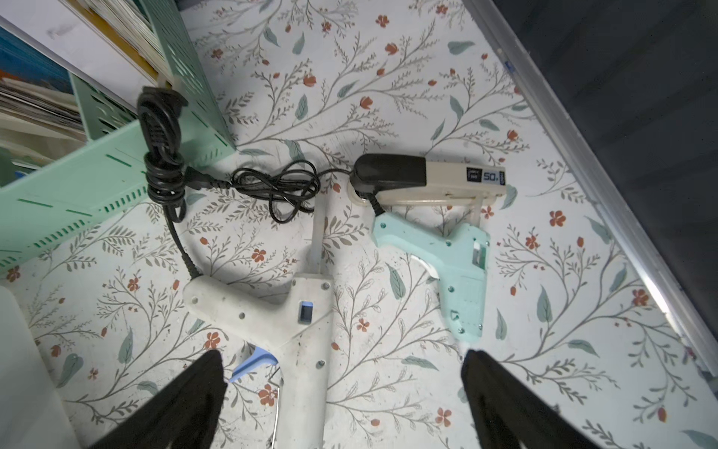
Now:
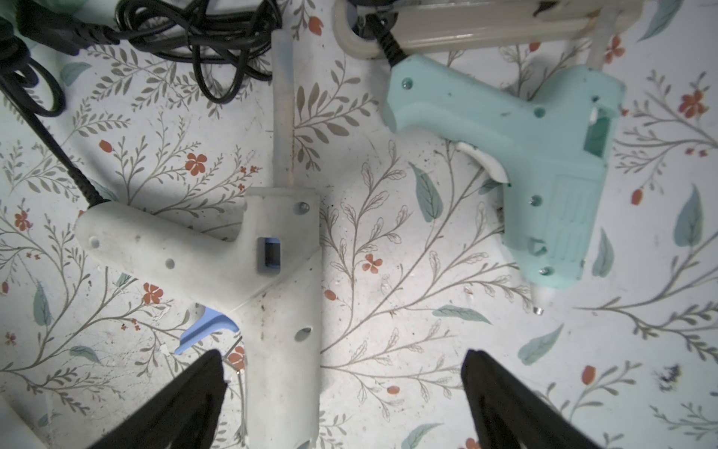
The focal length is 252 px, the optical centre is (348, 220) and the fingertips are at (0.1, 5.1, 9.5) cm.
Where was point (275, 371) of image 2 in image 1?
[302, 388]
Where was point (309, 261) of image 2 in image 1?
[327, 317]
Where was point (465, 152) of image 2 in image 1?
[415, 260]
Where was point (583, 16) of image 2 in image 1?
[469, 198]
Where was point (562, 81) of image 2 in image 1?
[458, 229]
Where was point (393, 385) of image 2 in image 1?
[375, 418]
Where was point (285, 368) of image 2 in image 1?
[308, 386]
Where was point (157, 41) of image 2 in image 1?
[252, 189]
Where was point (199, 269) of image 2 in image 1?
[260, 319]
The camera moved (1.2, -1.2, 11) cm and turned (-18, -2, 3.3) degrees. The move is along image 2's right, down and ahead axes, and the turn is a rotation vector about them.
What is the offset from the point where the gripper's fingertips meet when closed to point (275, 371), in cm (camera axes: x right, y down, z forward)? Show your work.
Match in image 1: (302, 388)
Lens distortion: small
With the camera's turn undone = (302, 388) rotated by (18, 2, -3.3) degrees = (323, 292)
Disparity in y = 292 − 371 = -79 px
Pixels from centre = 292 − 220 = 72 px
Depth = (focal length × move down − pixels from centre × move ahead) ÷ disparity = (252 × (-1.2) − 72 × 11) ÷ (-79) = (-302.4 − 792) ÷ (-79) = -1094.4 ÷ (-79) = 13.9 cm
Right of the camera ≈ -4.0 cm
Down from the camera ≈ 7.8 cm
From the fingertips = (right, down, depth) − fingertips = (-4.0, 7.8, 13.9) − (0.1, 5.1, 9.5) = (-4.1, 2.7, 4.4) cm
Between the fingers? no
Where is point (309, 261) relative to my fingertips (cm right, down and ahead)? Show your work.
Match in image 1: (327, 317)
Lens distortion: small
With the camera's turn undone = (327, 317) rotated by (18, 2, -3.3) degrees = (340, 234)
Disparity in x = 340 − 309 = 31 px
Pixels from centre = 340 − 348 = -8 px
Depth = (focal length × move right − pixels from centre × move ahead) ÷ disparity = (252 × 1.2 − (-8) × 11) ÷ 31 = (302.4 − (-88)) ÷ 31 = 390.4 ÷ 31 = 12.6 cm
Right of the camera ≈ -1.9 cm
Down from the camera ≈ 1.9 cm
From the fingertips = (right, down, depth) − fingertips = (-1.9, 1.9, 12.6) − (0.1, 5.1, 9.5) = (-2.0, -3.2, 3.1) cm
Between the fingers? no
